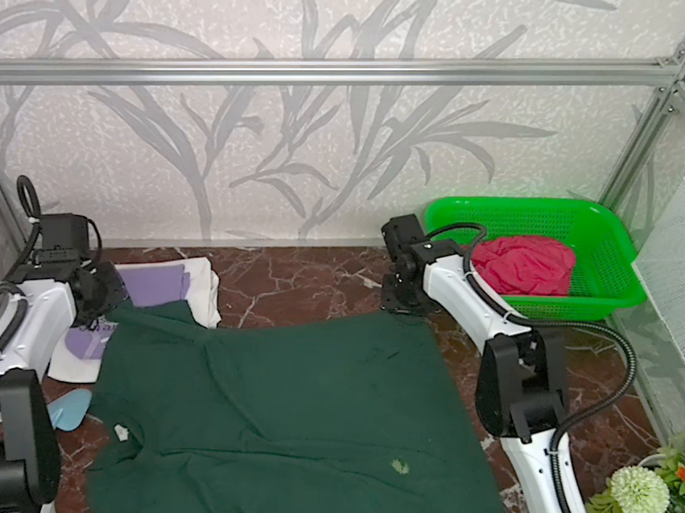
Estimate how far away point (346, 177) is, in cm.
117.4
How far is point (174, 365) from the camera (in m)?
1.017
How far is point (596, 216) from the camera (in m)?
1.178
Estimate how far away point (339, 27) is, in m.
0.947
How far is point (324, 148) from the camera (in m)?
1.118
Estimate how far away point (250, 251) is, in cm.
124.2
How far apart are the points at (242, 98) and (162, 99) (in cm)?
14.0
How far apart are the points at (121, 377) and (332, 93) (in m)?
0.612
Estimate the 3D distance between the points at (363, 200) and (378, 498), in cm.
59.4
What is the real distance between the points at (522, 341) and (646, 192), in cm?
60.0
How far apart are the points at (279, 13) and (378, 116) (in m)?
0.256
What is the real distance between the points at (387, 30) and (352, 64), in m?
0.075
